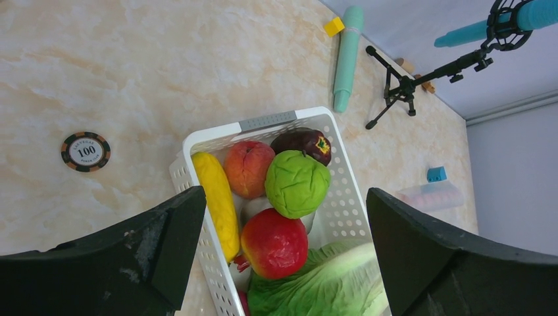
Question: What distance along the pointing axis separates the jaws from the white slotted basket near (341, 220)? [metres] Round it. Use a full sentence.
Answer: Ignoring sideways offset, the white slotted basket near (341, 220) is ahead of the fingertips along the gripper's axis by 0.11 m.

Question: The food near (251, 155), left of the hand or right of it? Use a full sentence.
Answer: To line up with the food near (251, 155), the gripper must shift left.

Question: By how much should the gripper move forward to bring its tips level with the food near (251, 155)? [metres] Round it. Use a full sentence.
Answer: Projected onto the approach axis, the distance from the fingertips to the food near (251, 155) comes to 0.13 m.

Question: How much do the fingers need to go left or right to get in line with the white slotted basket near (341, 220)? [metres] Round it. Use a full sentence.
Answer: The side-to-side move that centers the gripper on the white slotted basket near (341, 220) is 0.08 m right.

